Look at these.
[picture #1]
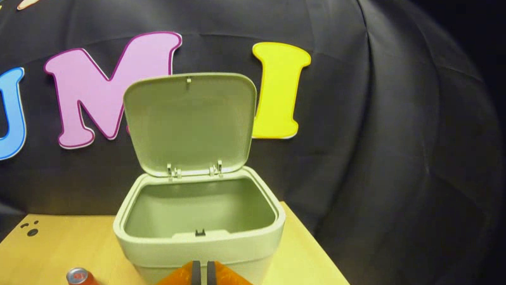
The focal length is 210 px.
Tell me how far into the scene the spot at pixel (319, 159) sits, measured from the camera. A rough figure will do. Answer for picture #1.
From the lens, the spot at pixel (319, 159) is about 653 millimeters away.
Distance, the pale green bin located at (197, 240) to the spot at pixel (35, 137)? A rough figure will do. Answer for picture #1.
Measured in 3D, the distance from the pale green bin located at (197, 240) to the spot at pixel (35, 137) is 573 millimeters.
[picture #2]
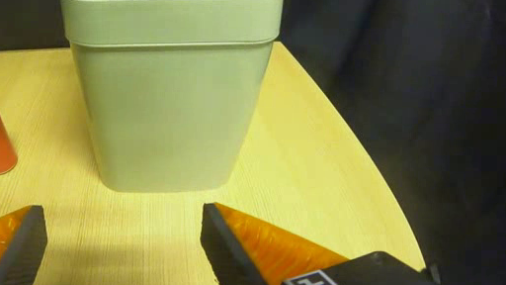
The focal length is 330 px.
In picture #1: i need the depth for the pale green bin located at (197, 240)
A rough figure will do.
The pale green bin located at (197, 240) has a depth from the camera of 159 millimeters.
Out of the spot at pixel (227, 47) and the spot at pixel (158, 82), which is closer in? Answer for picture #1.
Measured from the camera, the closer of the spot at pixel (227, 47) and the spot at pixel (158, 82) is the spot at pixel (158, 82).
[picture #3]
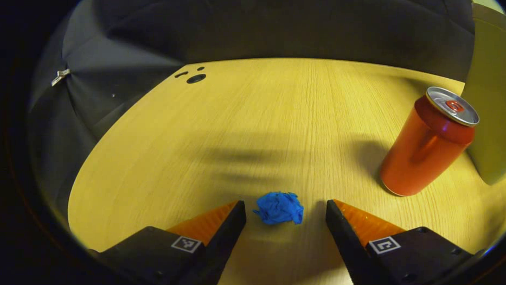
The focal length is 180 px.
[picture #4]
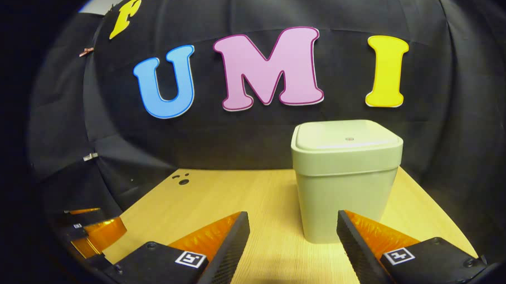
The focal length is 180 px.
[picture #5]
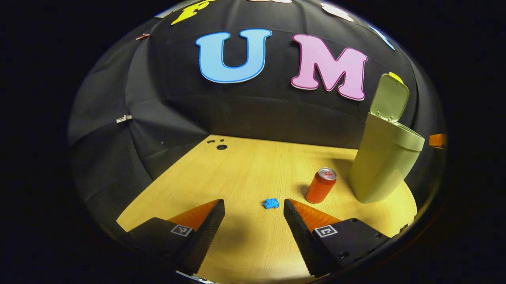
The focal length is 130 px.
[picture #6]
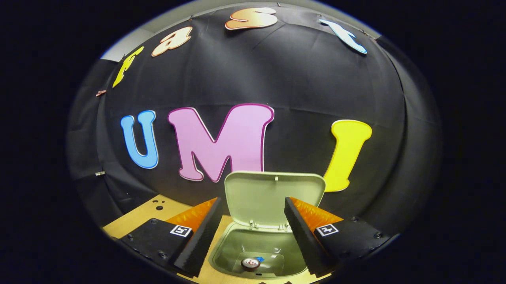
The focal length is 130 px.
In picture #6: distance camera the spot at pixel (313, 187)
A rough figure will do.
Looking through the camera, the spot at pixel (313, 187) is about 195 millimeters away.
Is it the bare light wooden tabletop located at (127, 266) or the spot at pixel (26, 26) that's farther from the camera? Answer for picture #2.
As for the bare light wooden tabletop located at (127, 266) and the spot at pixel (26, 26), the farther away is the spot at pixel (26, 26).
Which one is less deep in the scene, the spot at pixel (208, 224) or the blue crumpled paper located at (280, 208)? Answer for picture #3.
Between the spot at pixel (208, 224) and the blue crumpled paper located at (280, 208), the one more in the foreground is the spot at pixel (208, 224).
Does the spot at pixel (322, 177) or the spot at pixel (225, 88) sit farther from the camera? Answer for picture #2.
Checking the spot at pixel (322, 177) against the spot at pixel (225, 88), the farther from the camera turns out to be the spot at pixel (322, 177).
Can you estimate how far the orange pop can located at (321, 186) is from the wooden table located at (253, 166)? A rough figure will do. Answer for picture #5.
distance from the wooden table located at (253, 166) to the orange pop can located at (321, 186) is roughly 264 millimeters
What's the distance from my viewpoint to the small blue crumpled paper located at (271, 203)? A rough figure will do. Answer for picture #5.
The distance between the lens and the small blue crumpled paper located at (271, 203) is 301 millimeters.
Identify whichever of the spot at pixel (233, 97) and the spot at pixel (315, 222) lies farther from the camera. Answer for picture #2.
Of the spot at pixel (233, 97) and the spot at pixel (315, 222), the one farther from the camera is the spot at pixel (315, 222).
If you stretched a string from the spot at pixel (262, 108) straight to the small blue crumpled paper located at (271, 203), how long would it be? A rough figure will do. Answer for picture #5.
The spot at pixel (262, 108) and the small blue crumpled paper located at (271, 203) are 419 millimeters apart.
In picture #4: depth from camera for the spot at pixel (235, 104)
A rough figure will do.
The depth at the spot at pixel (235, 104) is 621 millimeters.
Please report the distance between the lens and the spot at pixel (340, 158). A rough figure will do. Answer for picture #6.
Measured from the camera, the spot at pixel (340, 158) is 322 millimeters away.
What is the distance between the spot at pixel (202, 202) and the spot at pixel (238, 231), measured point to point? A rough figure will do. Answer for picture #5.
A string stretched from the spot at pixel (202, 202) to the spot at pixel (238, 231) would measure 141 millimeters.
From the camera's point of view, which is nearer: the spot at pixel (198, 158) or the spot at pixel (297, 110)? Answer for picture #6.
In the depth comparison of the spot at pixel (198, 158) and the spot at pixel (297, 110), the closer one is the spot at pixel (297, 110).
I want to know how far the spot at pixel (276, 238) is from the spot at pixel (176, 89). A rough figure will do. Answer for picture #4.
Straight-line distance, the spot at pixel (276, 238) to the spot at pixel (176, 89): 665 millimeters.
